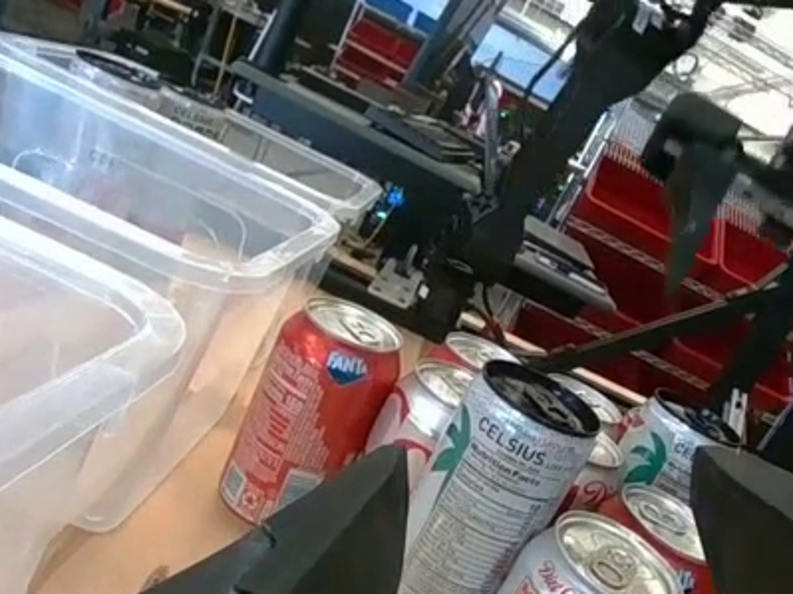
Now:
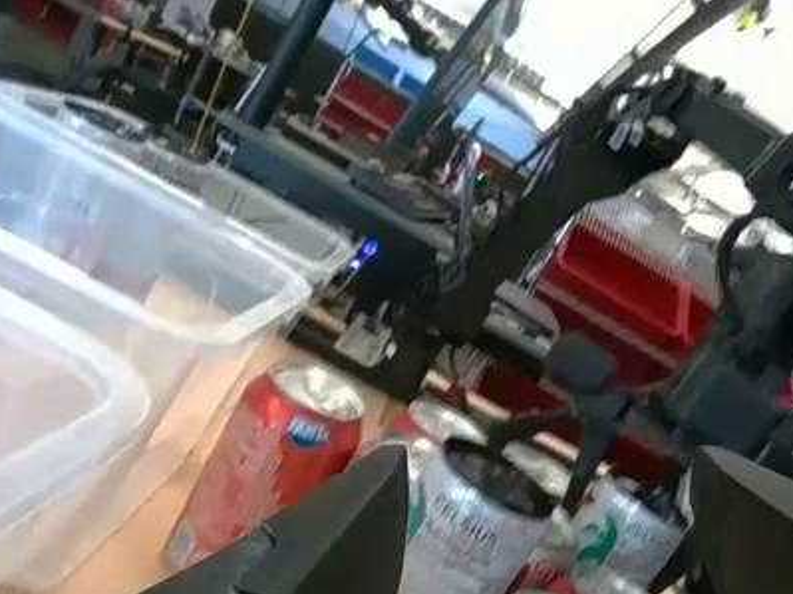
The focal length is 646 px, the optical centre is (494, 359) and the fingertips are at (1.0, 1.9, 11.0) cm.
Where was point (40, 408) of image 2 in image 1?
[82, 345]
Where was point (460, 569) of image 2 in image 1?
[509, 489]
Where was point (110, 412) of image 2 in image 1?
[146, 340]
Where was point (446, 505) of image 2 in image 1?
[491, 425]
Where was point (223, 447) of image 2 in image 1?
[265, 386]
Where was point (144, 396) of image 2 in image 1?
[179, 326]
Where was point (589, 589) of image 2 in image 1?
[640, 507]
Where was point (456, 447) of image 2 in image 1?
[497, 372]
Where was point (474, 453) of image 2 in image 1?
[514, 379]
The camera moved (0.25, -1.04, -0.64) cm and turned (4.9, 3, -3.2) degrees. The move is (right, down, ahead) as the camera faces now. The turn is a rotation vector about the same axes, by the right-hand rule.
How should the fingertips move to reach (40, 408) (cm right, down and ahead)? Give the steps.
Same point in image 1: (82, 345)
Lens distortion: small
Corrected for the turn = (82, 345) rotated by (-4.9, -3, 3.2) degrees = (33, 376)
Parallax in y = 376 - 408 = -32 px
Pixels from centre = 376 - 359 = 17 px
Depth = (focal length * move down - pixels from centre * move ahead) / parallax = (646 * (-1.04) - 17 * (-0.64)) / (-32) = (-671.84 - (-10.88)) / (-32) = -660.96 / (-32) = 20.7 cm
Right of the camera: about -14.7 cm
Down from the camera: about 1.6 cm
From the fingertips = (right, down, depth) - fingertips = (-14.7, 1.6, 20.7) - (1.0, 1.9, 11.0) = (-15.7, -0.3, 9.7) cm
Between the fingers? no
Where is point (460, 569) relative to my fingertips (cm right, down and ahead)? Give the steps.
Same point in image 1: (509, 489)
Lens distortion: small
Corrected for the turn = (509, 489) rotated by (-4.9, -3, 3.2) degrees = (466, 547)
Parallax in y = 547 - 569 = -22 px
Pixels from centre = 547 - 359 = 188 px
Depth = (focal length * move down - pixels from centre * move ahead) / parallax = (646 * (-1.04) - 188 * (-0.64)) / (-22) = (-671.84 - (-120.32)) / (-22) = -551.52 / (-22) = 25.1 cm
Right of the camera = (x - centre x) * depth / focal length = (460 - 494) * 25.1 / 646 = -1.3 cm
Down from the camera = (y - centre y) * depth / focal length = (569 - 359) * 25.1 / 646 = 8.2 cm
From the fingertips = (right, down, depth) - fingertips = (-1.3, 8.2, 25.1) - (1.0, 1.9, 11.0) = (-2.3, 6.3, 14.1) cm
Between the fingers? no
